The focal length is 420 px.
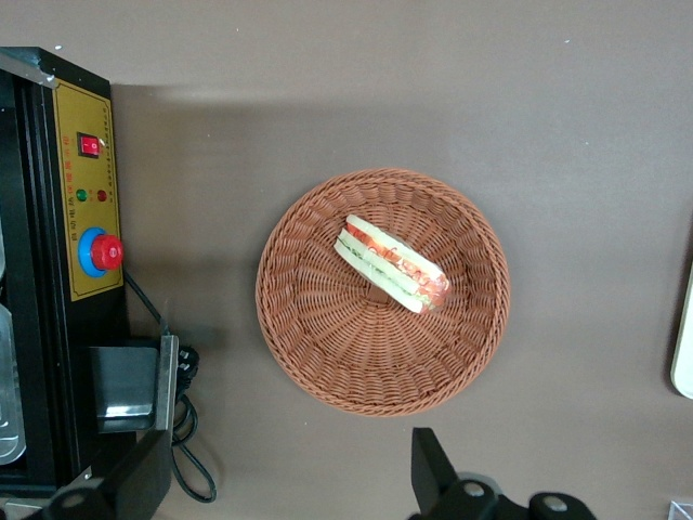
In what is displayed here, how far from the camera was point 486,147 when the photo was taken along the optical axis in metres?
0.509

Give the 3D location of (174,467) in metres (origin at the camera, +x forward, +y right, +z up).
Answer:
(0.582, -0.243, -0.282)

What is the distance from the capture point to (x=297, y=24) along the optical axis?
1.646ft

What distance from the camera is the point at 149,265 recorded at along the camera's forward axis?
0.551m

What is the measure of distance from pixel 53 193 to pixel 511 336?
54.7 centimetres

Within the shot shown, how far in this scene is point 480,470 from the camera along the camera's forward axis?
568 millimetres

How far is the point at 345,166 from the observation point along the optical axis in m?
0.521

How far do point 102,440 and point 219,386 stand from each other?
0.479ft

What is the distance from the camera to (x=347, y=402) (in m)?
0.509

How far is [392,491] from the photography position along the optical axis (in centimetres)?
57.9

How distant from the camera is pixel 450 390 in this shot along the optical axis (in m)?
0.496

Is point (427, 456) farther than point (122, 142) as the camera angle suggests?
No

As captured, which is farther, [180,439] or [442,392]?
[180,439]

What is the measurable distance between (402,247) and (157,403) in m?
0.337

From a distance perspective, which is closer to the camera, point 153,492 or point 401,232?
point 153,492

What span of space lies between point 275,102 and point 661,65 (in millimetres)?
455

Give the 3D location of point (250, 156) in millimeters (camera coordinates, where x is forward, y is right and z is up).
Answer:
(525, -124, 136)

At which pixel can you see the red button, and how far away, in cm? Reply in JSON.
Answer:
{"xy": [107, 252], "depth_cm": 48.2}
